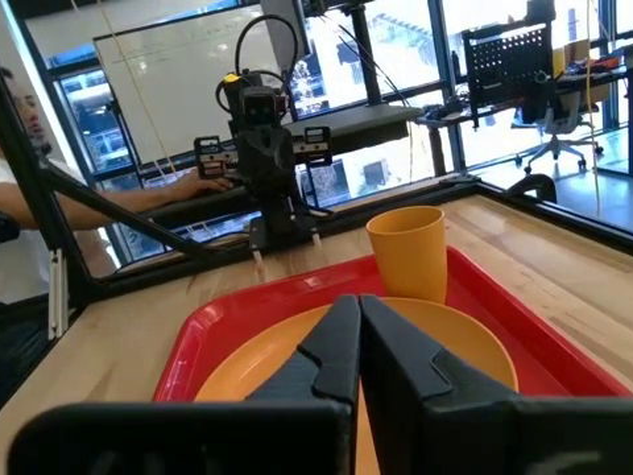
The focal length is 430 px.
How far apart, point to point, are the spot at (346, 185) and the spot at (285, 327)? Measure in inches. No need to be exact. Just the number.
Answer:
115
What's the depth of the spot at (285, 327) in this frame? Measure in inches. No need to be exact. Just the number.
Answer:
17
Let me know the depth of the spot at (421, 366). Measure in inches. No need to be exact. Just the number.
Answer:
3
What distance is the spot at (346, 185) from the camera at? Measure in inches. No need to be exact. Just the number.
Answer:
130
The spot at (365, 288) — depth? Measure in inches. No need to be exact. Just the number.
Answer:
21
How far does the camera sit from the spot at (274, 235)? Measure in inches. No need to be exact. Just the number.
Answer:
29
